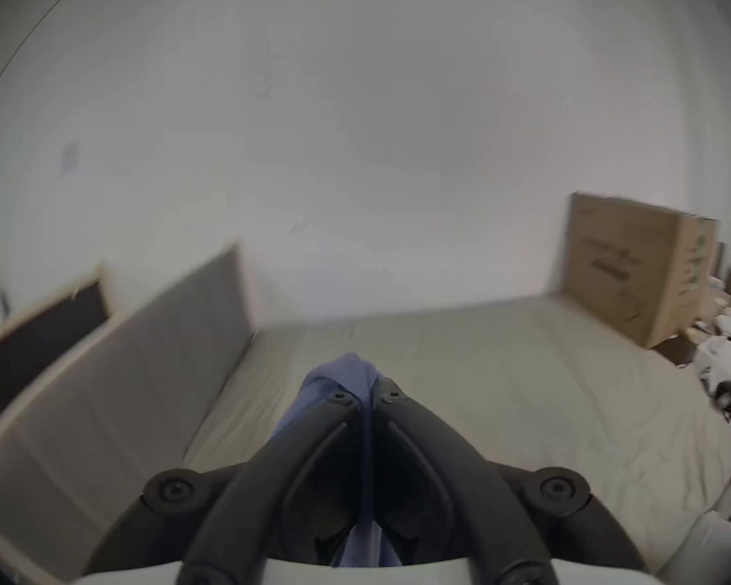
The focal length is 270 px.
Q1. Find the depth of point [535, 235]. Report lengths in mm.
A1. around 1060 mm

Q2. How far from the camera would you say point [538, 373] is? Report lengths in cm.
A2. around 70.6 cm

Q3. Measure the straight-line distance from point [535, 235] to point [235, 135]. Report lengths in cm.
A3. around 134.8 cm

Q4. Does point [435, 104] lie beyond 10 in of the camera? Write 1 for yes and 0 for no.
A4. 1

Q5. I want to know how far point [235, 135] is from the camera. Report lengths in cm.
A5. around 86.2 cm

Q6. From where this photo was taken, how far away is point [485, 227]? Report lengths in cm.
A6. around 104.1 cm

